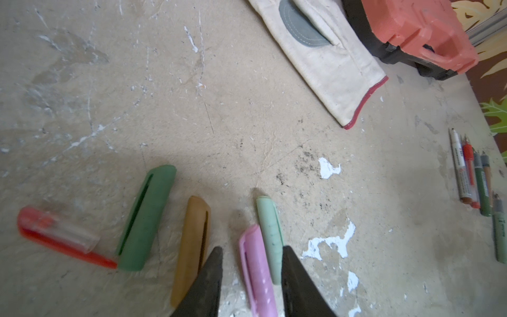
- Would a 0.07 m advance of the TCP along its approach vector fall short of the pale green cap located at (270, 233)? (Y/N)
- N
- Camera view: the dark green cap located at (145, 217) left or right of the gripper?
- Left
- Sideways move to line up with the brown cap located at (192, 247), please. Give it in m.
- Left: 0.037 m
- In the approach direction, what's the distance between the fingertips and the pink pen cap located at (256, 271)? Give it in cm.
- 1.2 cm
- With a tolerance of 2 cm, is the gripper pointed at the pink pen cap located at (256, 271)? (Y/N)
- N
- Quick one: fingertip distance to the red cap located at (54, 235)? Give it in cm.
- 10.3 cm
